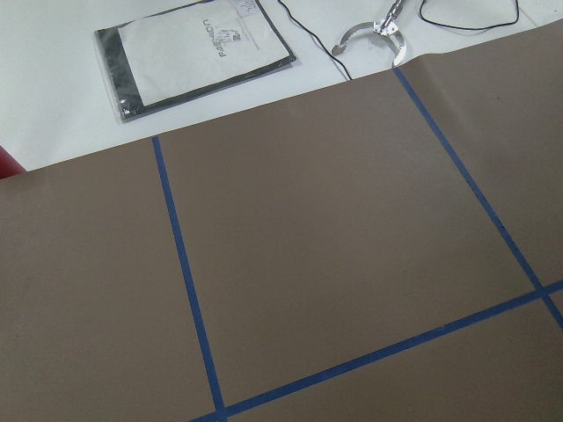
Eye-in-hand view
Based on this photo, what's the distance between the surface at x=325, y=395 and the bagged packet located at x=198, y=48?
706 mm
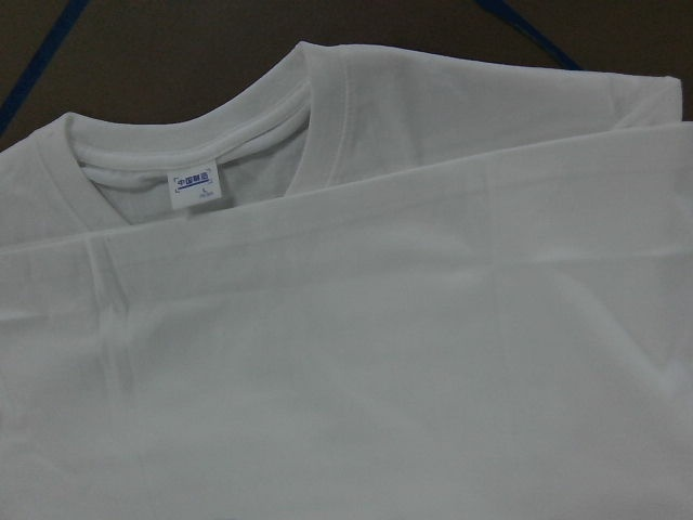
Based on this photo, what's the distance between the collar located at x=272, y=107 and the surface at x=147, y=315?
148 mm
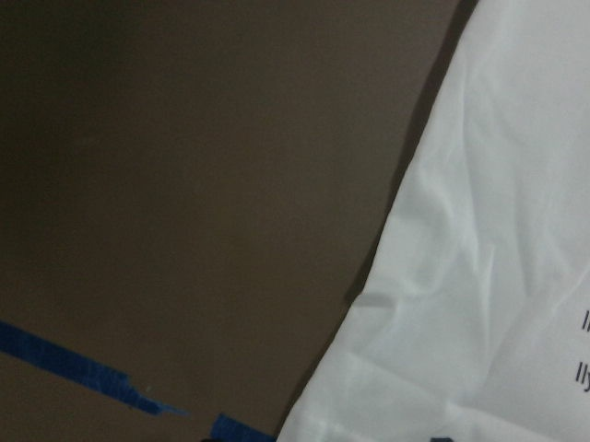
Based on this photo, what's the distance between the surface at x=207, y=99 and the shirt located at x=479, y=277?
134 mm
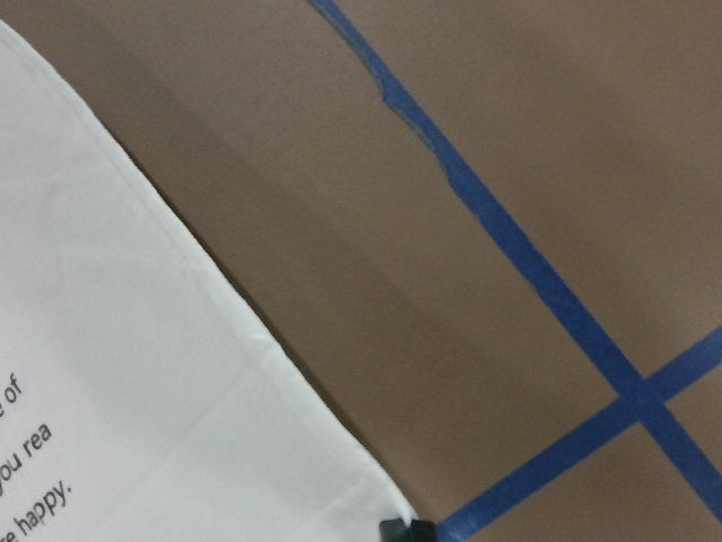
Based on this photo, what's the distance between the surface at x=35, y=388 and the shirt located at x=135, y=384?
48 mm
